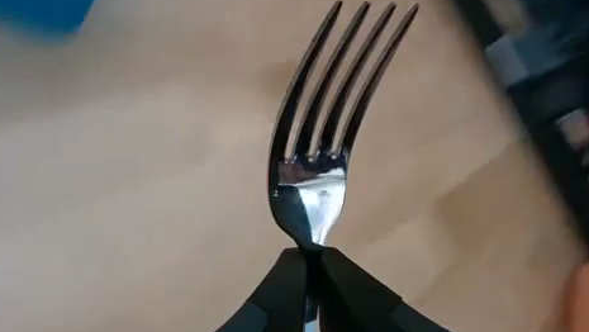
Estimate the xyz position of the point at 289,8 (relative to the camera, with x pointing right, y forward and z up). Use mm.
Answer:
(-4, 311, 116)

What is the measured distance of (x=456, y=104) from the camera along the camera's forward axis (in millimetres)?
393

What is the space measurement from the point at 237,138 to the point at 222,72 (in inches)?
1.74

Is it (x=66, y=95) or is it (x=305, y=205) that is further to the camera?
(x=66, y=95)

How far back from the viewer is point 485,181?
0.375 m

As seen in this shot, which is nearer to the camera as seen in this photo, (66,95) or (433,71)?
(66,95)

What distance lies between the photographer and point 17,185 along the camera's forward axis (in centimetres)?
16.9

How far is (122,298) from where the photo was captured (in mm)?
176

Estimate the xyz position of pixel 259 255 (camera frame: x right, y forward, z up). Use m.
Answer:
(-0.020, 0.222, -0.049)

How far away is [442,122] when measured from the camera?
0.370 meters

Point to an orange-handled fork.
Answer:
[324, 140]

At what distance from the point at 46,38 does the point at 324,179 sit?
0.569 ft

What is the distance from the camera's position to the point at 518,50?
0.459 metres

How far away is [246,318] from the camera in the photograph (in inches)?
2.56

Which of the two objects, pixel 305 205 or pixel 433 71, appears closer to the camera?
pixel 305 205

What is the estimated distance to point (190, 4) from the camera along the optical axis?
10.22 inches

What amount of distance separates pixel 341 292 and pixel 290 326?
0.017 m

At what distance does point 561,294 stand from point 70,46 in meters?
0.437
